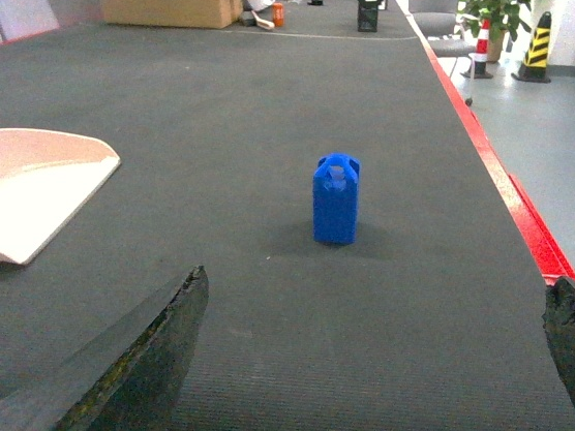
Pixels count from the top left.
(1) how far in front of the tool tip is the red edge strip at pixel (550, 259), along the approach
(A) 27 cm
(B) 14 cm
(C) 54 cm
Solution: A
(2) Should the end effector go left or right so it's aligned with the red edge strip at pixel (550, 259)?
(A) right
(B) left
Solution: A
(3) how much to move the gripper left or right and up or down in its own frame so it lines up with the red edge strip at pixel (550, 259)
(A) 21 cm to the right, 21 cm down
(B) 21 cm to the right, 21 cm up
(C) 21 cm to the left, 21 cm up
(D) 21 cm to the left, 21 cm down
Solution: A
